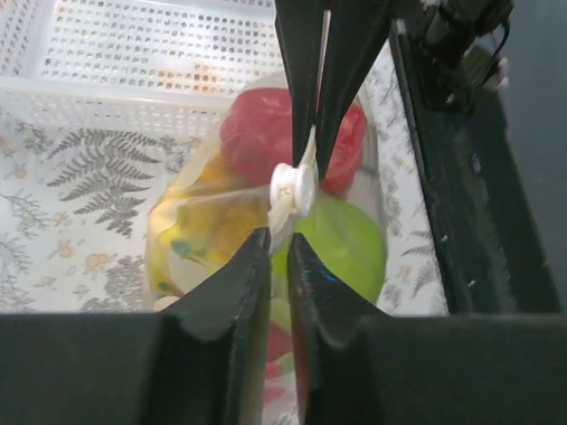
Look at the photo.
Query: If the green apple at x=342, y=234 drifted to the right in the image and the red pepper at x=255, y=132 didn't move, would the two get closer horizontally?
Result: no
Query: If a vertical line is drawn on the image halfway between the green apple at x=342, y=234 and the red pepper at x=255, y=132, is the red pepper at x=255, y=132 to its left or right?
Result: left
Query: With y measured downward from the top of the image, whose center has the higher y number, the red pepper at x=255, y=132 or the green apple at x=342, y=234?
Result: the green apple
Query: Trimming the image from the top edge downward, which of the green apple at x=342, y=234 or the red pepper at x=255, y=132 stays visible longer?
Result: the green apple
